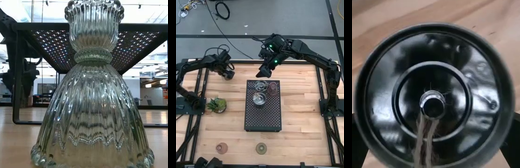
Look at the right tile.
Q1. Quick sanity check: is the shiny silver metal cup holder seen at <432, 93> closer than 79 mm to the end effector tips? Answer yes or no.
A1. Yes

